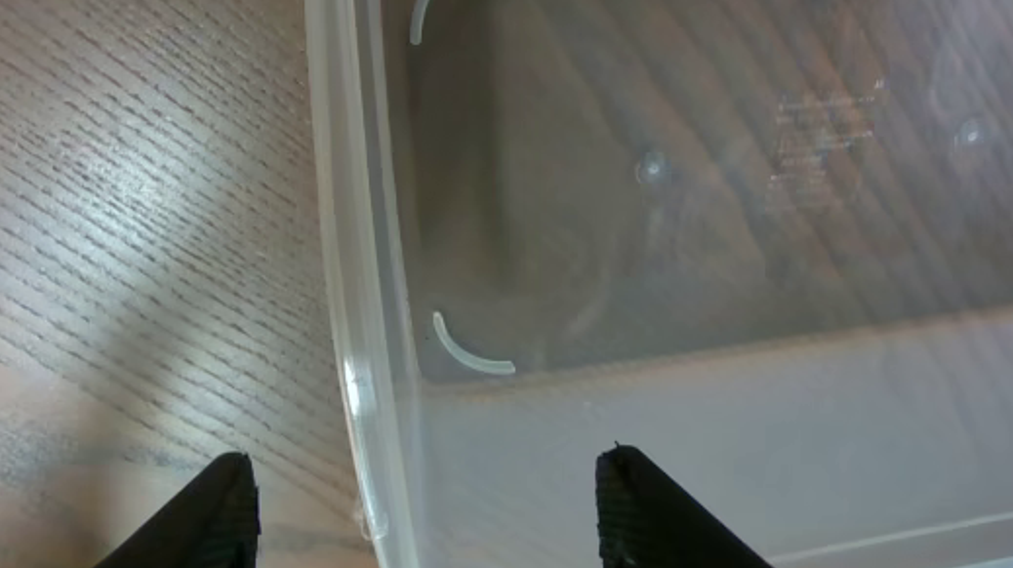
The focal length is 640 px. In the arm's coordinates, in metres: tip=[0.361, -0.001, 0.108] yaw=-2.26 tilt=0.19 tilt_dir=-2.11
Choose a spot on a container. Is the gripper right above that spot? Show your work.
Container: pixel (697, 116)
Going straight down, the gripper lands at: (383, 206)
Error right in the image ≈ 0.103 m
Error up in the image ≈ 0.027 m
Image right, in the arm's axes = (cos(yaw), sin(yaw)) = (cos(-2.26), sin(-2.26)) = (-0.636, -0.772)
Image up, in the arm's axes = (-sin(yaw), cos(yaw)) = (0.772, -0.636)
Move = error right × image right + error up × image up = 0.103 × (-0.636, -0.772) + 0.027 × (0.772, -0.636) = (-0.045, -0.097) m
Goal = tip + move = (0.361, -0.001) + (-0.045, -0.097) = (0.316, -0.098) m
Distance to move = √((-0.045)² + (-0.097)²) = 0.107 m
Lined up (within 0.02 m)? 0.107 ≥ 0.02, so no
